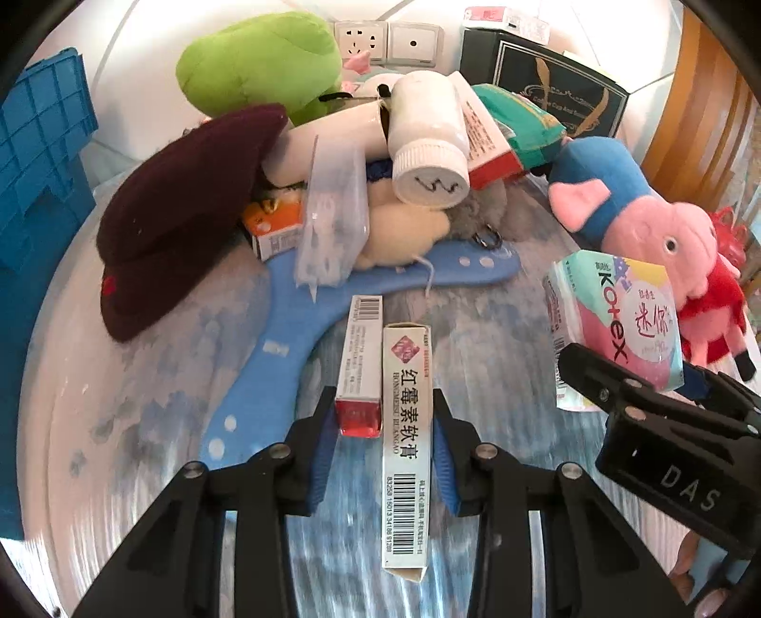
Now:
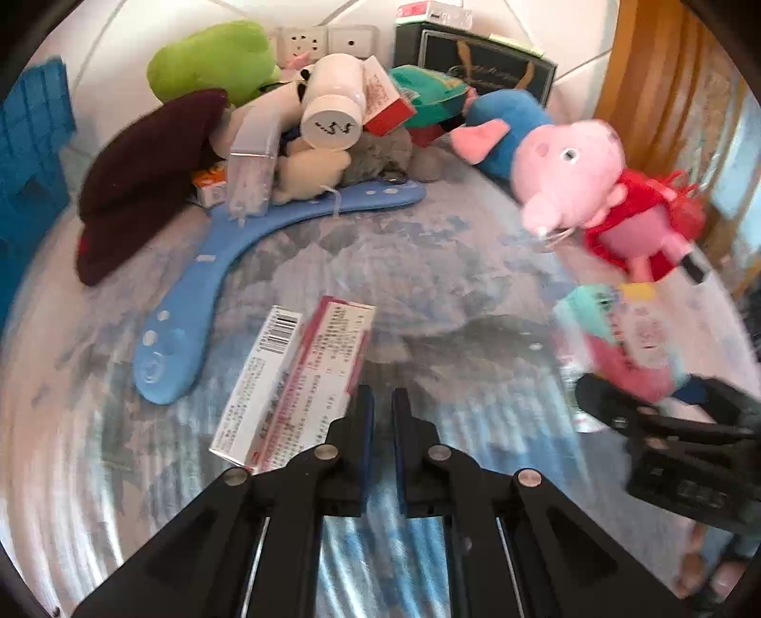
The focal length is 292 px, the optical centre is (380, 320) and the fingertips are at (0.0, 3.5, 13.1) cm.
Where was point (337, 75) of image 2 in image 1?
[436, 110]
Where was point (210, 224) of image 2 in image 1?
[269, 283]
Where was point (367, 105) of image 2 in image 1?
[469, 152]
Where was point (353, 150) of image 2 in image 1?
[450, 209]
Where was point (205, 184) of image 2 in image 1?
[261, 231]
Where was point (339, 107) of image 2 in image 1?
[448, 163]
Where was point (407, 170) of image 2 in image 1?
[499, 229]
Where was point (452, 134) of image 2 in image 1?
[550, 189]
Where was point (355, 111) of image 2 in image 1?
[463, 167]
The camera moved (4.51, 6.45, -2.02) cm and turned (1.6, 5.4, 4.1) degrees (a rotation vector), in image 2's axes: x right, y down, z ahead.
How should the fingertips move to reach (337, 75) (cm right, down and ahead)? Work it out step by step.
Match in image 1: (436, 110)
Lens distortion: too large to triangulate
Depth by eye: about 16.9 cm
Right of the camera: about -3.4 cm
Down from the camera: about -19.5 cm
Offset = (right, down, depth) - fingertips = (-3.4, -19.5, 16.9) - (0.0, 3.5, 13.1) = (-3.4, -23.0, 3.8) cm
Between the fingers? no
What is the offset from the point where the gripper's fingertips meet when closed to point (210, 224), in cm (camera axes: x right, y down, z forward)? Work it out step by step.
Match in image 1: (269, 283)
Lens distortion: too large to triangulate
Depth by eye: about 19.3 cm
Right of the camera: about -13.4 cm
Down from the camera: about -7.5 cm
Offset = (right, down, depth) - fingertips = (-13.4, -7.5, 19.3) - (0.0, 3.5, 13.1) = (-13.4, -11.0, 6.2) cm
Between the fingers? no
